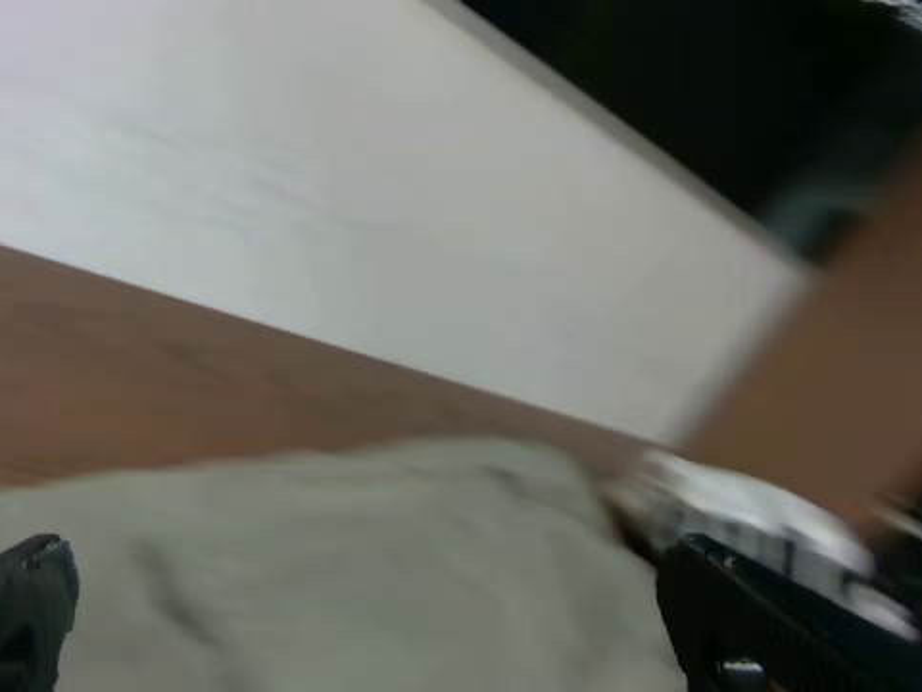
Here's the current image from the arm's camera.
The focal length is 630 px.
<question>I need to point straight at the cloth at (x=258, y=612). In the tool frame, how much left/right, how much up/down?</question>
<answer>left 56mm / down 181mm</answer>
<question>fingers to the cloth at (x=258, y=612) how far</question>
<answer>241mm</answer>
